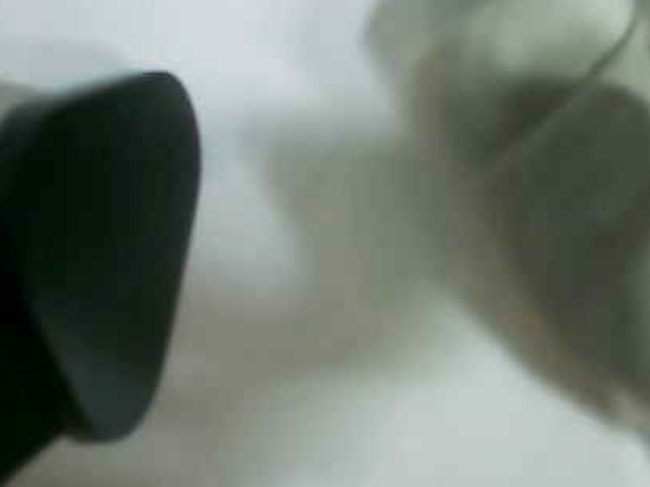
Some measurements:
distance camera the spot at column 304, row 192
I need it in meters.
Approx. 0.134 meters
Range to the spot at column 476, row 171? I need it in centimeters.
Approx. 13.3 centimeters
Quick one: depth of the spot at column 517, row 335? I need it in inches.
Approx. 5.2 inches
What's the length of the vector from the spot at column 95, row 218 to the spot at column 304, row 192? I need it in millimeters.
Approx. 50 millimeters
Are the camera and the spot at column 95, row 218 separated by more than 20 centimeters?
No
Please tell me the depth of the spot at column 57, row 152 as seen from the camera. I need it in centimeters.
Approx. 8.1 centimeters
